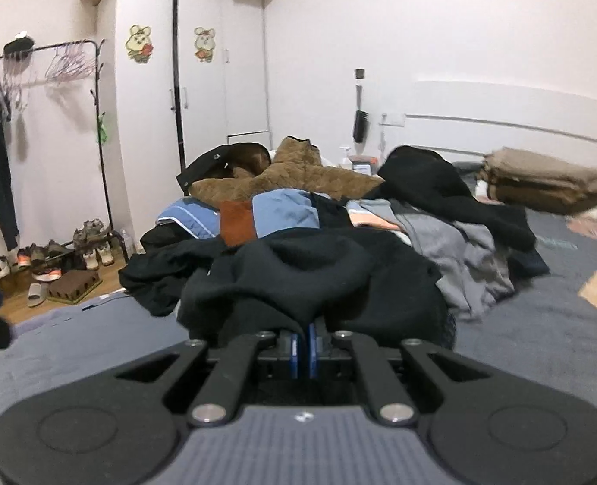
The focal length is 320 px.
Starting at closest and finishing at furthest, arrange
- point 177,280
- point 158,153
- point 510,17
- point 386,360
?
point 386,360 < point 177,280 < point 510,17 < point 158,153

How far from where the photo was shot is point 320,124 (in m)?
2.070

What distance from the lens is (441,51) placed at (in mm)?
1354

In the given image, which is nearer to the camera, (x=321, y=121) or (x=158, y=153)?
(x=158, y=153)

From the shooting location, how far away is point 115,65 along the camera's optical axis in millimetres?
1418

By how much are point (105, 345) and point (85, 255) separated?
1684mm

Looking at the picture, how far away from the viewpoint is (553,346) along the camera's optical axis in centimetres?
35.7

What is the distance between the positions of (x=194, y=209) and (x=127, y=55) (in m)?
1.318

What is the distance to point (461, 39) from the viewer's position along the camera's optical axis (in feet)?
4.114

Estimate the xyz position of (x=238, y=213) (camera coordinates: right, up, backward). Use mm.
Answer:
(-116, 56, -613)

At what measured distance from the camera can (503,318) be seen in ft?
1.460

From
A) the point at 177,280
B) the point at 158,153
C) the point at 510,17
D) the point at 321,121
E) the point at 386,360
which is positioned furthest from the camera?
the point at 321,121

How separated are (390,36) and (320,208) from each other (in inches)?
60.18

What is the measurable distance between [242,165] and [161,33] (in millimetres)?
1367

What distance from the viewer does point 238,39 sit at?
6.399 feet

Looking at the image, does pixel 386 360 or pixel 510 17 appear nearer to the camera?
pixel 386 360

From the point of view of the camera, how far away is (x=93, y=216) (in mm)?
1905

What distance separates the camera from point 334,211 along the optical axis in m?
0.597

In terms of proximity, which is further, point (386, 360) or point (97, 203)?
point (97, 203)

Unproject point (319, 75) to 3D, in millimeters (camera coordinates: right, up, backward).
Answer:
(138, 1119, -1948)

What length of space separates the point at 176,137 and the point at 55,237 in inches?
42.98

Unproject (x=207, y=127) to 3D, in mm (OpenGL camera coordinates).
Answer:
(-601, 756, -1961)

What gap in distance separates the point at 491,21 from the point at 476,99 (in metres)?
0.461
